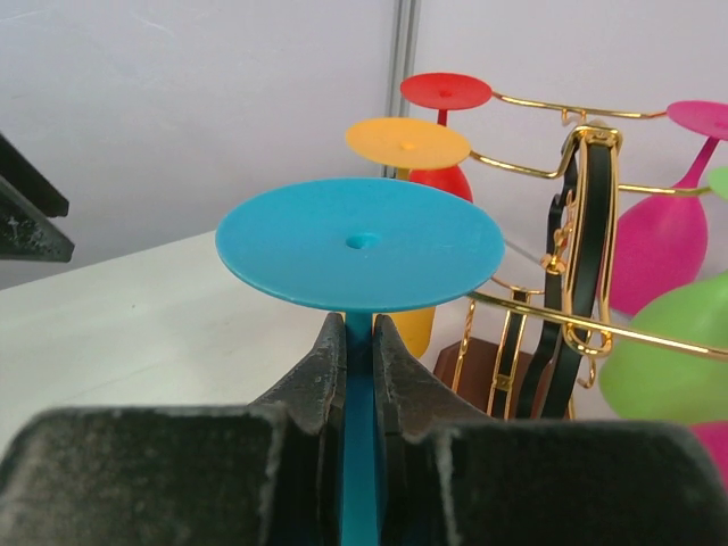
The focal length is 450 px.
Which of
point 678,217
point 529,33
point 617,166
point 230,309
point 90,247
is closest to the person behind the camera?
point 617,166

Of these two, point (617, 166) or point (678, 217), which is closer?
point (617, 166)

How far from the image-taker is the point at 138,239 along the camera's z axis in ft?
2.230

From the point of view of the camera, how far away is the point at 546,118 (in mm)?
604

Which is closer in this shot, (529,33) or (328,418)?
(328,418)

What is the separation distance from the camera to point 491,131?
0.683 meters

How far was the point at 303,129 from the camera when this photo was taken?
750 millimetres

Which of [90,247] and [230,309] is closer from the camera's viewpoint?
[230,309]

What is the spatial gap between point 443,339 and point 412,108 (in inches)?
18.67

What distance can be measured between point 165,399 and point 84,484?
1.471 feet

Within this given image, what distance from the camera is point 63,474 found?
0.103 feet

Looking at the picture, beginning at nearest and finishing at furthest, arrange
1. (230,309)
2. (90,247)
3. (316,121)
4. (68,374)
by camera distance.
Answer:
(68,374)
(230,309)
(90,247)
(316,121)

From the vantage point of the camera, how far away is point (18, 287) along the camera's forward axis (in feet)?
1.791

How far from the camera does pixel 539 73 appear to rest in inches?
23.26

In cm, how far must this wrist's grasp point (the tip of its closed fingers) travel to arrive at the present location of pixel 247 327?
39.2

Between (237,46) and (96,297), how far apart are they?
388 millimetres

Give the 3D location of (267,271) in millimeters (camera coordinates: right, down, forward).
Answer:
(-23, 0, 104)

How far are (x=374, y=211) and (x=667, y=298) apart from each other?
0.846 feet

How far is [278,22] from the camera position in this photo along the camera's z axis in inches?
25.00

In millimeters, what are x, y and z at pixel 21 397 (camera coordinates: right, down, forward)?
(-331, 119, 420)

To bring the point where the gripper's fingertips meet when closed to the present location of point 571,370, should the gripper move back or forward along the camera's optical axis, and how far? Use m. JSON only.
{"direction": "forward", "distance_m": 0.046}

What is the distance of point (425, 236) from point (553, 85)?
565 mm

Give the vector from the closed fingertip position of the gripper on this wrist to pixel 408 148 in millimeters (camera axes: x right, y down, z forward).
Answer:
(26, -90, 113)

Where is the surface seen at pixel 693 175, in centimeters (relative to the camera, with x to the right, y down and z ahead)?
(25.3, -7.5, 34.2)

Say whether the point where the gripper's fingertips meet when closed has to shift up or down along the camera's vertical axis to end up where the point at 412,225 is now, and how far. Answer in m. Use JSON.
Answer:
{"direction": "up", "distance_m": 0.030}

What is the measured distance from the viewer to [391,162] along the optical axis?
0.811ft

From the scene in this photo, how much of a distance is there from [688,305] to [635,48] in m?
0.361
